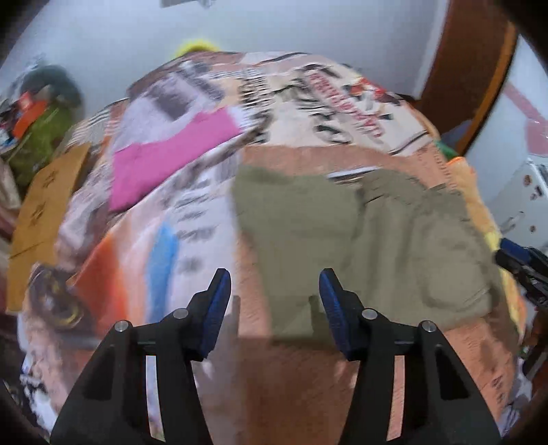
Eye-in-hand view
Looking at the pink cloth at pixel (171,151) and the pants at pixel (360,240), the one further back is the pink cloth.
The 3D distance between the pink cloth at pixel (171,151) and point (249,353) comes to 33 cm.
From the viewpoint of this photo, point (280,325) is 15 cm away.
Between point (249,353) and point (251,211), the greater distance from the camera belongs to point (251,211).
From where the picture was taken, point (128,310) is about 18 cm away.
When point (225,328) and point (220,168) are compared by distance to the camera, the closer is point (225,328).
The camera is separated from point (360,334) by 7 cm.
